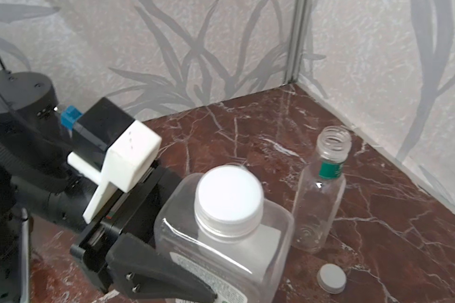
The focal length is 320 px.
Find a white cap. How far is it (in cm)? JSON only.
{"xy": [228, 195], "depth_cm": 17.7}
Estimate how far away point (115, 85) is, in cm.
77.8
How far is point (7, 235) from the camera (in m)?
0.506
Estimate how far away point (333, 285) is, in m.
0.466
